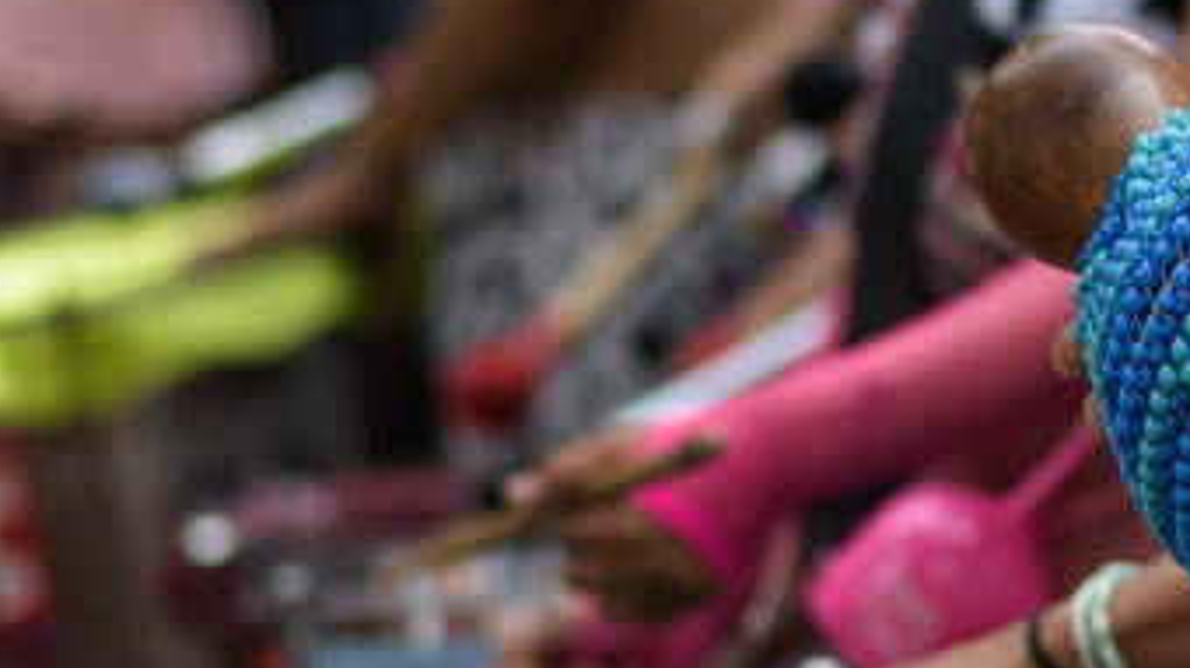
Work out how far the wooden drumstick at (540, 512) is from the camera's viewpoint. 2.06 m
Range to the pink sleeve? 1.95 m
